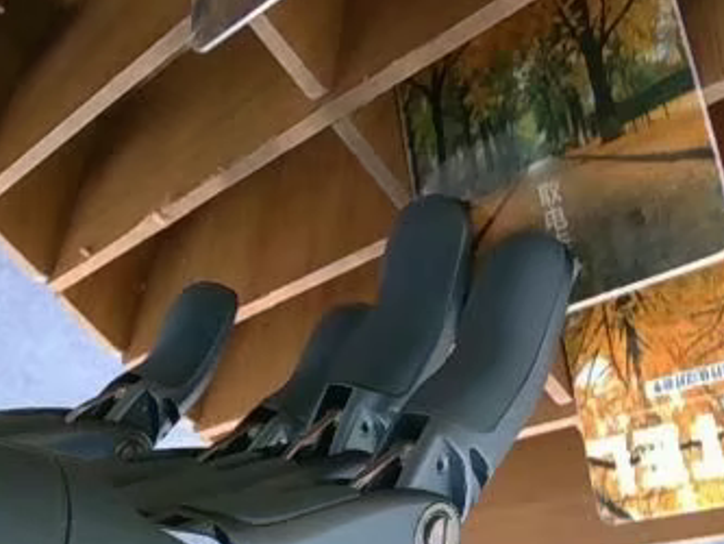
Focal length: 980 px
[request] Say whether the point at x=420, y=155 is located less than 0.3 m from the camera that shot this.
[reply] yep
[request] How much farther off is the point at x=394, y=114 than the tree-print card at x=575, y=151? No need to be exact.
[reply] 0.02 m
[request] distance camera the point at x=625, y=384
No need to be exact.
[reply] 0.17 m
[request] How far does the camera sit from the point at x=548, y=458? No need to be exact.
[reply] 0.21 m
